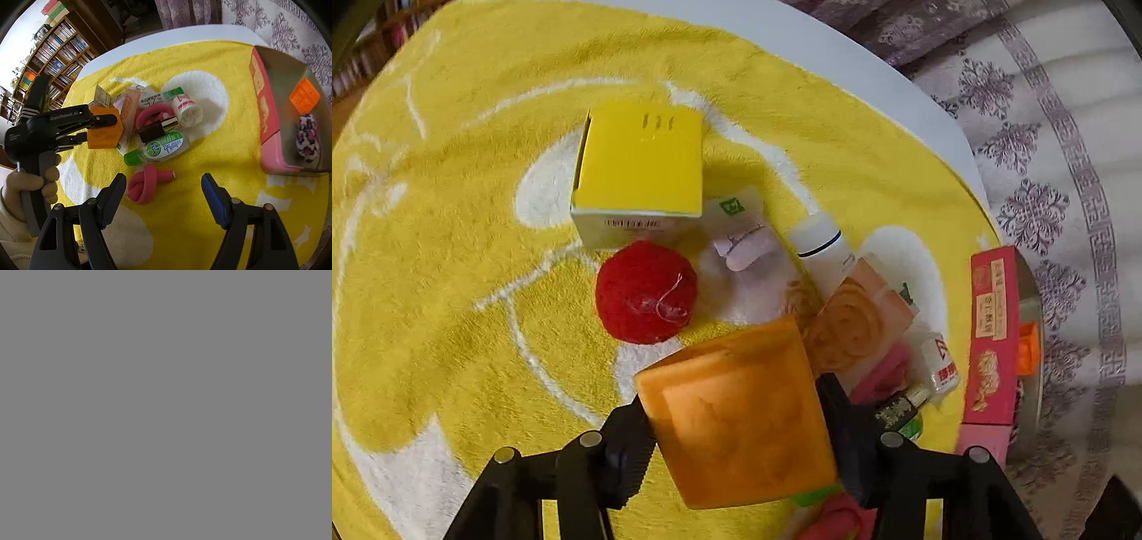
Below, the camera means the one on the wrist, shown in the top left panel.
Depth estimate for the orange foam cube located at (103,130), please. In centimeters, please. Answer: 18
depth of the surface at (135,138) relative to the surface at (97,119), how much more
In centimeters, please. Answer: 6
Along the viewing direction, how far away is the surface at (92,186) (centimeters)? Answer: 21
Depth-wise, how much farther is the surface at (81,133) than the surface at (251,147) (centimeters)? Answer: 5
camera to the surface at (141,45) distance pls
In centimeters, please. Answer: 35
